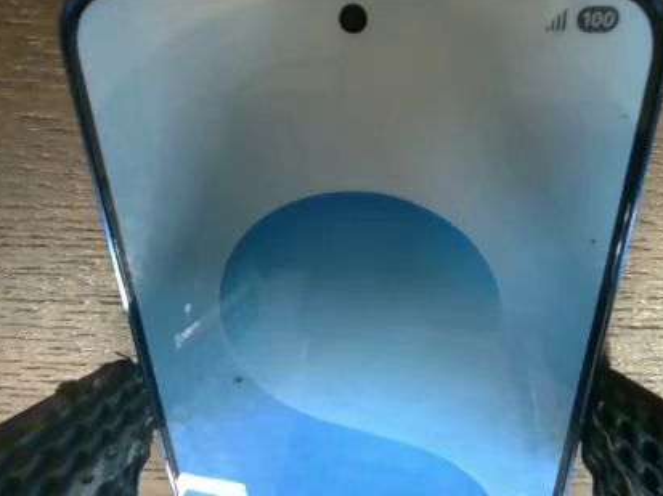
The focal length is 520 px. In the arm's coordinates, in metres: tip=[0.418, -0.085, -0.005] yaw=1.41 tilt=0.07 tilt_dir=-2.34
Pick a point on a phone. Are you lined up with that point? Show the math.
Phone: at (368, 132)
Going straight down, the gripper lands at: (369, 392)
Offset right in the image ≈ 0.000 m
Offset up in the image ≈ 0.052 m
Image right, in the arm's axes = (cos(yaw), sin(yaw)) = (cos(1.41), sin(1.41)) = (0.160, 0.987)
Image up, in the arm's axes = (-sin(yaw), cos(yaw)) = (-0.987, 0.160)
Move = offset right × image right + offset up × image up = 0.000 × (0.160, 0.987) + 0.052 × (-0.987, 0.160) = (-0.051, 0.008) m
New position = tip + move = (0.418, -0.085) + (-0.051, 0.008) = (0.367, -0.077) m
Distance to move = √((-0.051)² + 0.008²) = 0.052 m
Lined up (within 0.02 m)? 0.052 ≥ 0.02, so no
